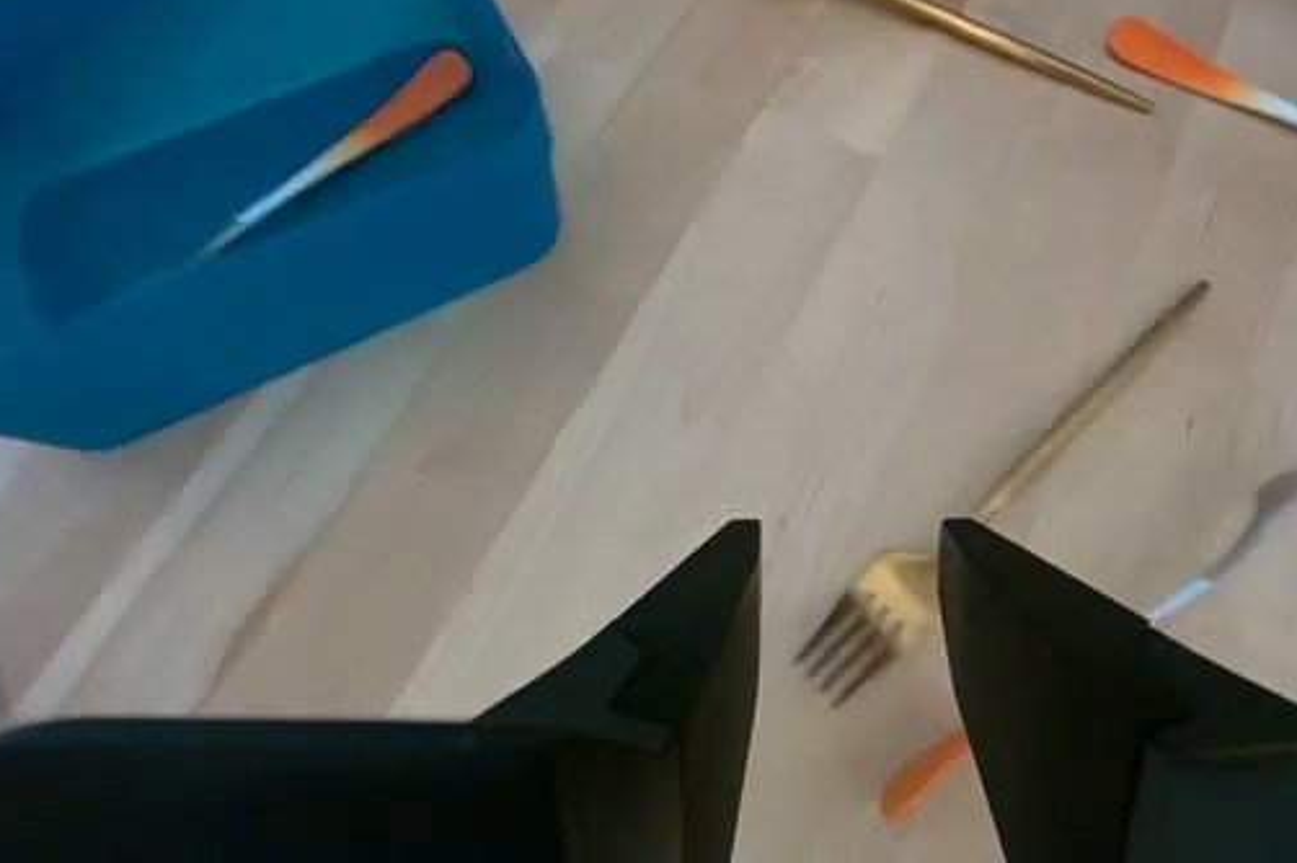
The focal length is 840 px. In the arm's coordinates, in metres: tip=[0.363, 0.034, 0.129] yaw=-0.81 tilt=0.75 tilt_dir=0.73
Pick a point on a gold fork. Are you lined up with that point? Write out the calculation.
Gold fork: at (871, 618)
Going straight down, the gripper lands at: (793, 662)
Gap right in the picture ≈ 0.022 m
Gap up in the picture ≈ 0.011 m
Picture right, in the arm's axes = (cos(yaw), sin(yaw)) = (cos(-0.81), sin(-0.81)) = (0.689, -0.724)
Picture up, in the arm's axes = (-sin(yaw), cos(yaw)) = (0.724, 0.689)
Move = gap right * picture right + gap up * picture up = 0.022 * (0.689, -0.724) + 0.011 * (0.724, 0.689) = (0.023, -0.008) m
Target = tip + move = (0.363, 0.034) + (0.023, -0.008) = (0.386, 0.026) m
Length of the move = sqrt(0.023^2 + (-0.008)^2) = 0.024 m
Lined up (within 0.02 m)? 0.024 >= 0.02, so no
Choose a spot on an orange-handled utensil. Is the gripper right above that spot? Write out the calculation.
Orange-handled utensil: at (337, 153)
Going straight down, the gripper lands at: (793, 662)
Gap right in the picture ≈ -0.157 m
Gap up in the picture ≈ 0.166 m
Picture right, in the arm's axes = (cos(yaw), sin(yaw)) = (cos(-0.81), sin(-0.81)) = (0.689, -0.724)
Picture up, in the arm's axes = (-sin(yaw), cos(yaw)) = (0.724, 0.689)
Move = gap right * picture right + gap up * picture up = -0.157 * (0.689, -0.724) + 0.166 * (0.724, 0.689) = (0.012, 0.228) m
Target = tip + move = (0.363, 0.034) + (0.012, 0.228) = (0.375, 0.262) m
Length of the move = sqrt(0.012^2 + 0.228^2) = 0.228 m
Lined up (within 0.02 m)? 0.228 >= 0.02, so no
